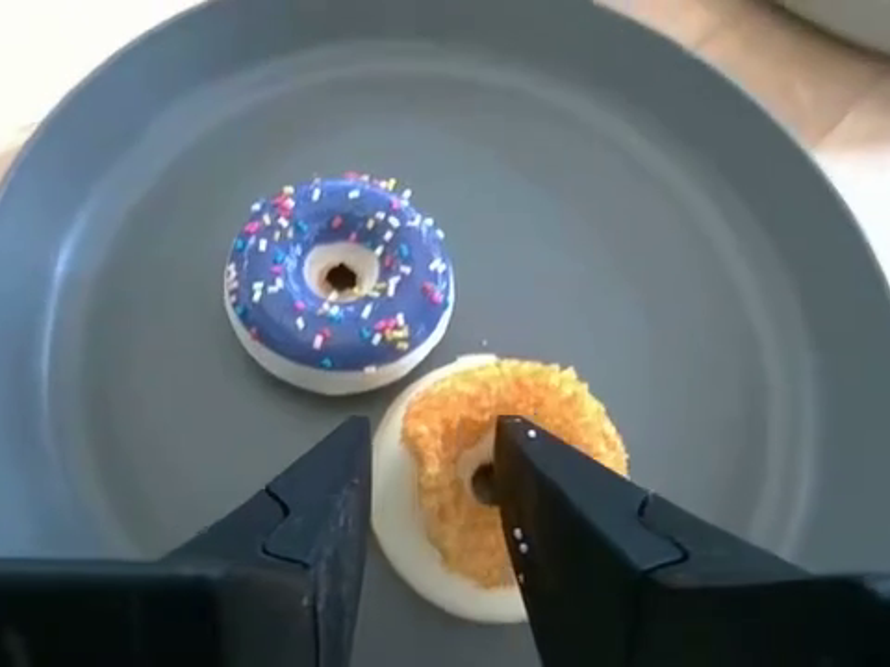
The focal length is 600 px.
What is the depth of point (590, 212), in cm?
15.8
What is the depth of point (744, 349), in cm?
14.5
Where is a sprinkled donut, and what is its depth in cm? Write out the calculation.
Position in the image: (338, 271)
Edge pixels: (226, 307), (450, 262)
Apparent size = √((450 − 226)² + (307 − 262)²) = 228 px
Physical size ≈ 4.7 cm
Depth = focal length × physical size ÷ apparent size = 600 × 4.7 ÷ 228 = 12.4 cm
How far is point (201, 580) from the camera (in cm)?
3.7
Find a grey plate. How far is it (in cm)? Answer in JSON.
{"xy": [666, 267], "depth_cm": 15.3}
